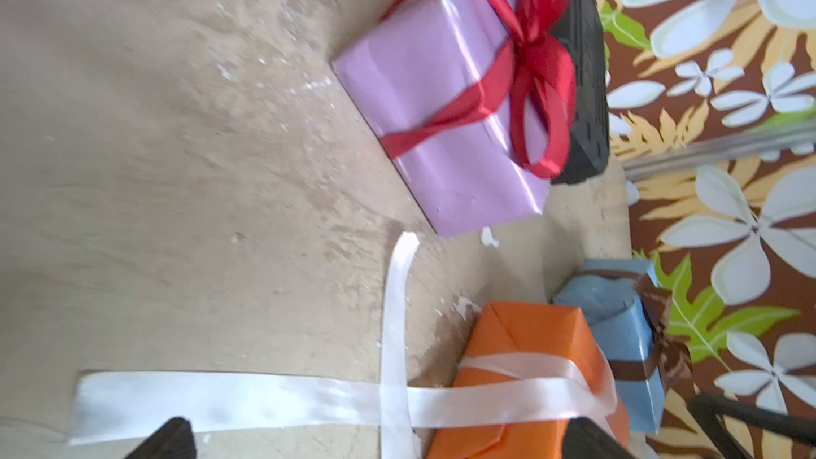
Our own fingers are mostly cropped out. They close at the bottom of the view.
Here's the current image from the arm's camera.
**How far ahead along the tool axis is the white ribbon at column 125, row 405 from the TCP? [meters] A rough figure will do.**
0.03 m from the fingertips.

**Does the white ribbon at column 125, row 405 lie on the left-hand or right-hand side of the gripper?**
Left, as far as I can tell.

